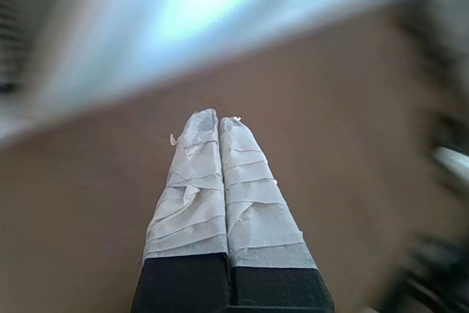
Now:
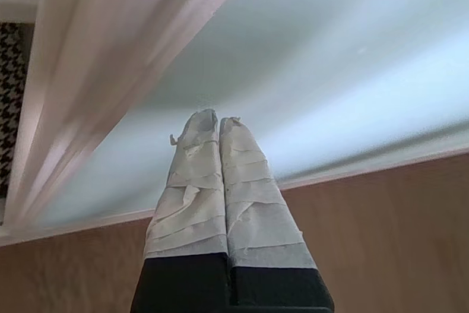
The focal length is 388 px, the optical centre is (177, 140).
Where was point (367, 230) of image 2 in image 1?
[282, 90]
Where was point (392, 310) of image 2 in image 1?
[310, 143]
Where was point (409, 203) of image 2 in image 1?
[310, 65]
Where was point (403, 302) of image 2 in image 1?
[316, 137]
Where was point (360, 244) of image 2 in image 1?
[279, 101]
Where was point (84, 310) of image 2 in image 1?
[89, 183]
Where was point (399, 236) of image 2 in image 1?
[307, 90]
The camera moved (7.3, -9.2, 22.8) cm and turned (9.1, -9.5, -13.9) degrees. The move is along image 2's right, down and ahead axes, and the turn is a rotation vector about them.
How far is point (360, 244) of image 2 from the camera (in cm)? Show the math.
Match in image 1: (279, 101)
Lens distortion: small
Without the rotation = (279, 101) rotated by (-9.1, 9.5, 13.9) degrees = (351, 197)
Shift in y = 197 - 244 = -47 px
Pixels from centre = 197 - 140 = 57 px
Depth = (focal length · move down - pixels from centre · move ahead) / shift = (388 · (-9.2) - 57 · 22.8) / (-47) = (-3569.6 - 1299.6) / (-47) = -4869.2 / (-47) = 103.6 cm
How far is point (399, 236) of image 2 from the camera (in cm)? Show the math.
Match in image 1: (307, 90)
Lens distortion: small
Without the rotation = (307, 90) rotated by (-9.1, 9.5, 13.9) degrees = (384, 193)
Shift in y = 193 - 236 = -43 px
Pixels from centre = 193 - 140 = 53 px
Depth = (focal length · move down - pixels from centre · move ahead) / shift = (388 · (-9.2) - 53 · 22.8) / (-43) = (-3569.6 - 1208.4) / (-43) = -4778 / (-43) = 111.1 cm
